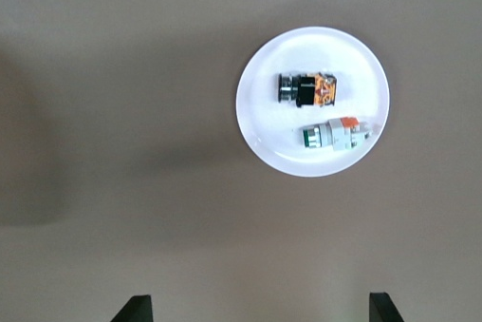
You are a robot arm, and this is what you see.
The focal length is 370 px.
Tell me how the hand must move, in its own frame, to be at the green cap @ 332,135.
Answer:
Right: 0.071 metres / up: 0.065 metres / forward: 0.287 metres
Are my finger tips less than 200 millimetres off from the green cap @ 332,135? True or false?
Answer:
False
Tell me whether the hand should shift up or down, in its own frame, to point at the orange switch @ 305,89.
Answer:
Up
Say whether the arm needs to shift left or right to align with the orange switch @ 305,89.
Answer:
Right
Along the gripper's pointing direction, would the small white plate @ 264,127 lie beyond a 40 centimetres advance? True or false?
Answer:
False
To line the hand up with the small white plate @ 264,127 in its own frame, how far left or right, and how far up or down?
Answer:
Left: 0.013 metres / up: 0.073 metres
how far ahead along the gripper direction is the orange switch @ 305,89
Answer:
0.277 metres
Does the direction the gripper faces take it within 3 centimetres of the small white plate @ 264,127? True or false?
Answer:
False
